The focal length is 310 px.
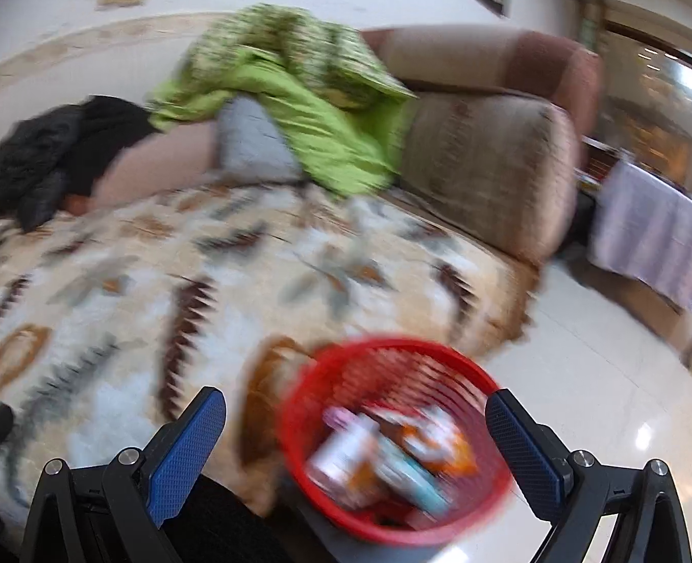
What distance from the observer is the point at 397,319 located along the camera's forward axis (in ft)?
1.24

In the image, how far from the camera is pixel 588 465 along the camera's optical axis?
5.2 cm

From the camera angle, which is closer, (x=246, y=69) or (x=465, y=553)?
(x=465, y=553)

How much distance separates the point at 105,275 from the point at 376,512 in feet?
1.59

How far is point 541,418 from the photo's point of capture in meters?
0.72

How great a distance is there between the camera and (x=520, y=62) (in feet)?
1.60

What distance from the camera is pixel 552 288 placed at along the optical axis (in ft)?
4.42

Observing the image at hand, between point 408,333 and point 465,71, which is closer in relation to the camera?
point 408,333

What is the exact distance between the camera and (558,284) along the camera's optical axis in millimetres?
1394

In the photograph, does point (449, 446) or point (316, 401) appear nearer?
point (449, 446)

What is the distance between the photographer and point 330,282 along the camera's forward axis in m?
0.41

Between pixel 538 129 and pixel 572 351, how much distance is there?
91.9 centimetres

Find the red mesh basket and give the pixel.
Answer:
(395, 440)

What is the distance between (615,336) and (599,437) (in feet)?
2.27

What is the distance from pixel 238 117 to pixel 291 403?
2.546ft

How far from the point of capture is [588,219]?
1.47m

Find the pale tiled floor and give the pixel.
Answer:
(617,406)

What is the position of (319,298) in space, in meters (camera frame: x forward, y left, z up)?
(0.383, 0.032, -0.021)

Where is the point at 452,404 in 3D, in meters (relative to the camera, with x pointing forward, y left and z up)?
(0.313, -0.118, -0.135)
